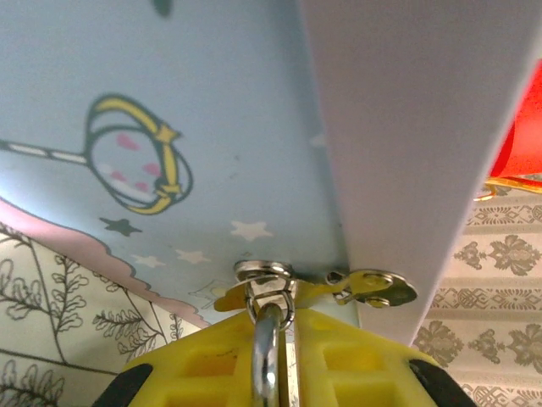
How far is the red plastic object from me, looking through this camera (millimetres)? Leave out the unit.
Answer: 226
